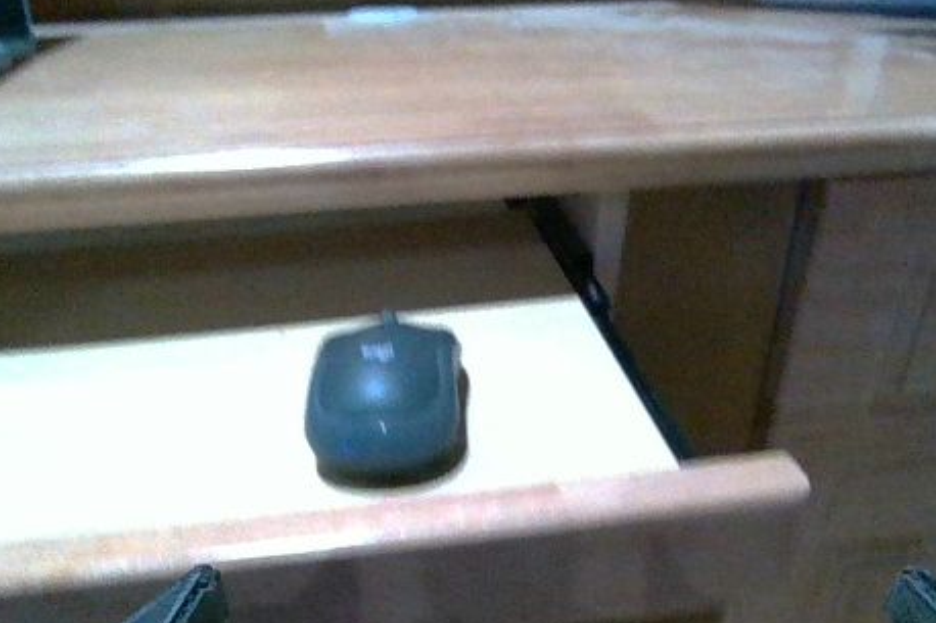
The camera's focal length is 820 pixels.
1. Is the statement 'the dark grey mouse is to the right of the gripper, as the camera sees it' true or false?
False
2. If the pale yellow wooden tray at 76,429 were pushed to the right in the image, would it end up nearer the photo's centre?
Yes
